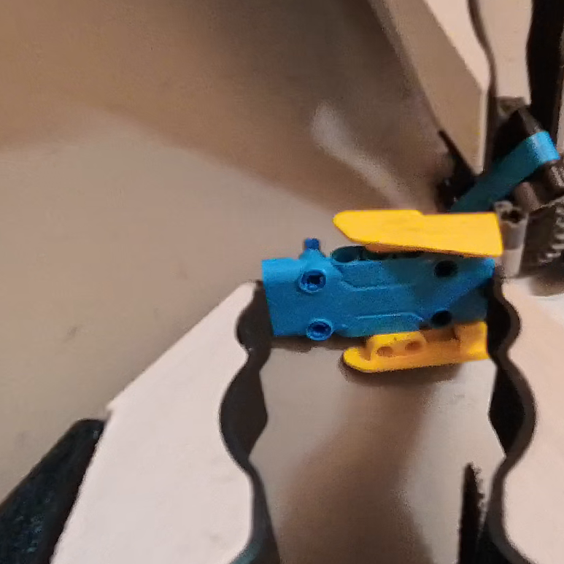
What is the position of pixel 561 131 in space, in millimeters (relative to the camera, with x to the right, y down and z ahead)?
(72, -38, 144)

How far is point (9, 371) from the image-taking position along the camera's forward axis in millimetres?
158

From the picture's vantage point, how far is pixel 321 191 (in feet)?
0.580

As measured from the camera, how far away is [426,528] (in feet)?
0.471

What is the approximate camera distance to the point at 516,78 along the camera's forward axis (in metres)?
0.193

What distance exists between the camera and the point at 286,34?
0.195m

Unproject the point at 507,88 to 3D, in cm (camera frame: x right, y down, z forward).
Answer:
(7.6, -6.3, 19.1)

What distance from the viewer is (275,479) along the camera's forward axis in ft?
0.488

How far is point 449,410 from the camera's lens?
15.5cm

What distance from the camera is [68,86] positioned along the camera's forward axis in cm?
18.6

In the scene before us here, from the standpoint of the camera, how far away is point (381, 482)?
148mm
